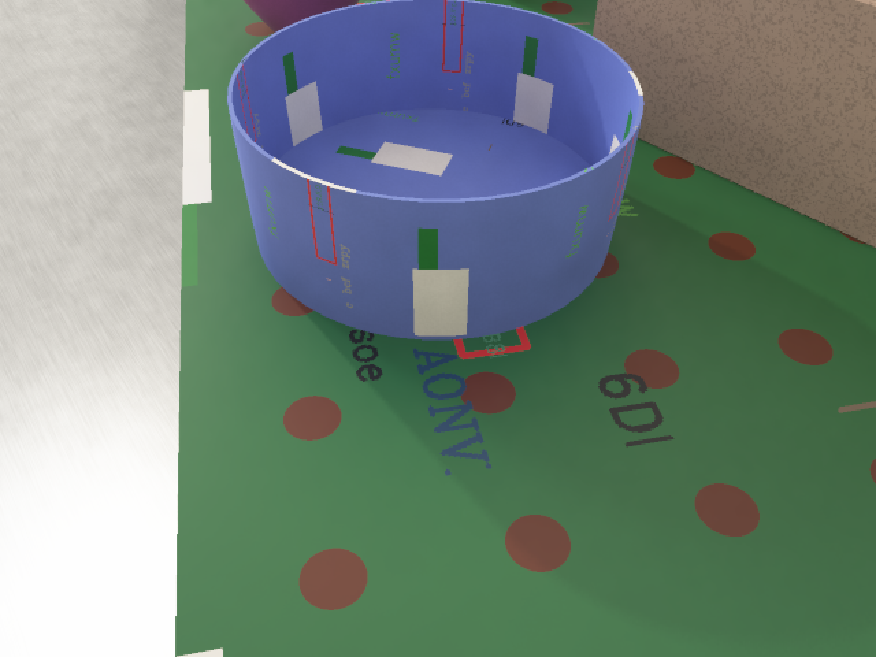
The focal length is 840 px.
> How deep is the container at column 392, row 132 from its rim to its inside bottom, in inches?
1.7
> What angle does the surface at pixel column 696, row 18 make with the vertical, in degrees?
0
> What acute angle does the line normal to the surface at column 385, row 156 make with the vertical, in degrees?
0
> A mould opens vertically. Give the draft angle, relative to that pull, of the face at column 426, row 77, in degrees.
3
